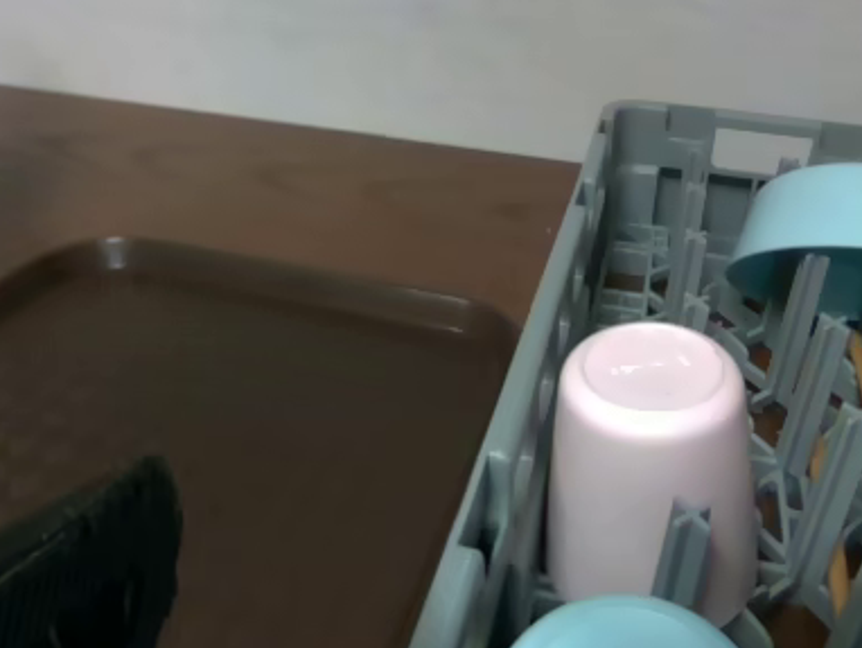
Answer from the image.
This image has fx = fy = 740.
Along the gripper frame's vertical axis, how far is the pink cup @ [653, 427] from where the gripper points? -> Down: 6.2 cm
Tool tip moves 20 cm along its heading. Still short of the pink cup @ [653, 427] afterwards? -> No
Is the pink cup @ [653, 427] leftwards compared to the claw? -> No
